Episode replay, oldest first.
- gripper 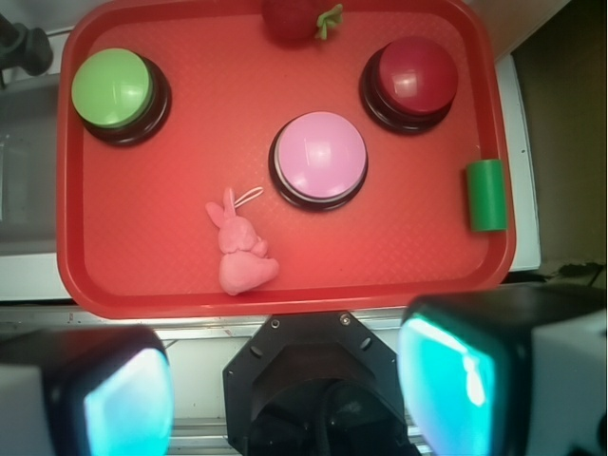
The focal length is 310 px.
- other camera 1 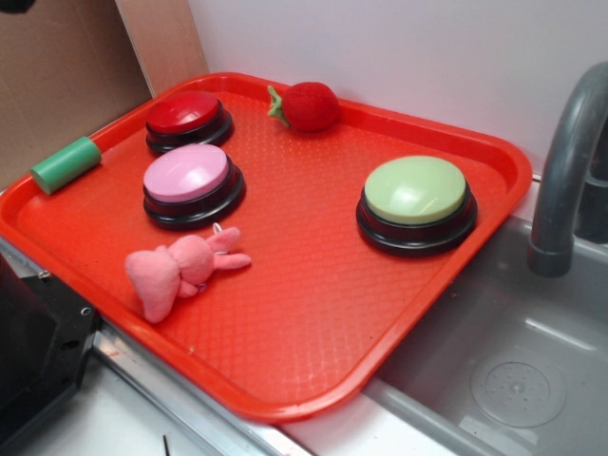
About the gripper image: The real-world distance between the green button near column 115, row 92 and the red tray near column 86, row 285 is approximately 17.7 cm.
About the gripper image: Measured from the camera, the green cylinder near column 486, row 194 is 27.3 cm away.
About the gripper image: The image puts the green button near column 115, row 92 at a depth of 26.6 cm.
